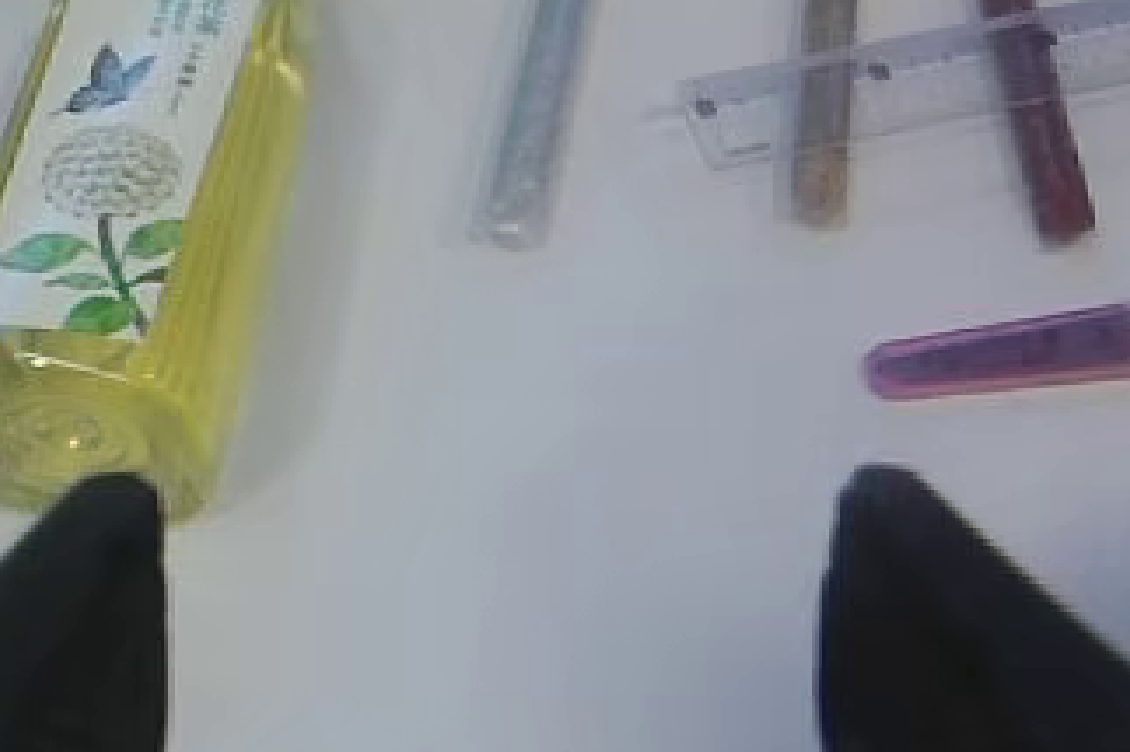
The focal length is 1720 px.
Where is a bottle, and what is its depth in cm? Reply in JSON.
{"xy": [85, 348], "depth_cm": 33.9}
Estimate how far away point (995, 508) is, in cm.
39.7
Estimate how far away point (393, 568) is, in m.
0.380
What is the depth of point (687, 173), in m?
0.453
